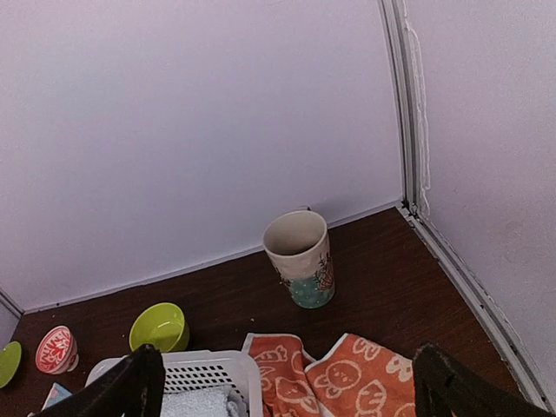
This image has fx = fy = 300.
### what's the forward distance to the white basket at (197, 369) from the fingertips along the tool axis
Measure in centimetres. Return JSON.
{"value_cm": 14.9}

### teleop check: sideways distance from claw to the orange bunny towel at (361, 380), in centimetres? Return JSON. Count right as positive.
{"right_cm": 9.9}

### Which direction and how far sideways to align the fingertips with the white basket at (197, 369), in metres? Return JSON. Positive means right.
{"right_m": -0.108}

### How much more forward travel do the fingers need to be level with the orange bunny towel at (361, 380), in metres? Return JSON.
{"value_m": 0.144}

